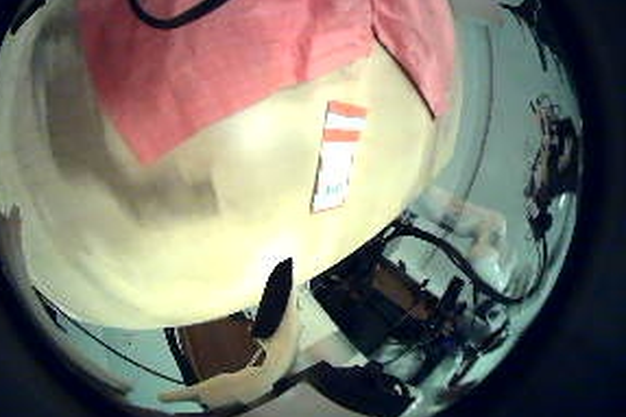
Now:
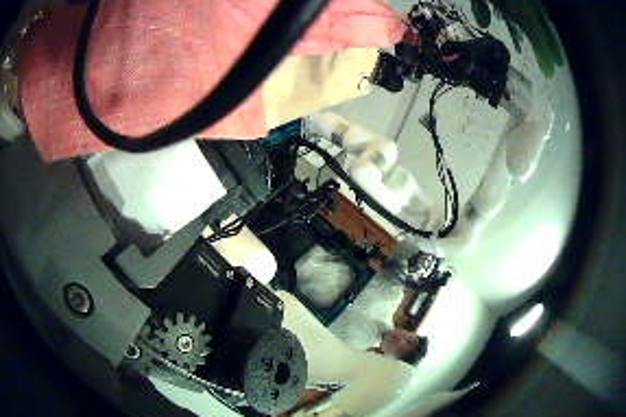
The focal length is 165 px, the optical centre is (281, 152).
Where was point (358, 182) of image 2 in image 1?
[479, 272]
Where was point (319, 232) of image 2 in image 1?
[391, 323]
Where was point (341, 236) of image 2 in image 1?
[416, 325]
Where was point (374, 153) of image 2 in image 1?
[491, 235]
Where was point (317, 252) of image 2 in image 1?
[391, 345]
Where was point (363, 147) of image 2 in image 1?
[477, 228]
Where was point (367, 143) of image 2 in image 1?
[481, 222]
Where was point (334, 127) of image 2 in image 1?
[446, 207]
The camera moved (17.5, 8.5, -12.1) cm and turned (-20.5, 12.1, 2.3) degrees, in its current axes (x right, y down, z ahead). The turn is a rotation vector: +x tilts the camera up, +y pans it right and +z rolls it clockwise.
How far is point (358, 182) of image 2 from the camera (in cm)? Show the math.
Same point in image 1: (479, 272)
Lens distortion: too large to triangulate
Estimated depth ≈ 41.4 cm
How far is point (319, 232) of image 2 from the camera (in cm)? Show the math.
Same point in image 1: (391, 323)
Lens distortion: too large to triangulate
Estimated depth ≈ 74.0 cm
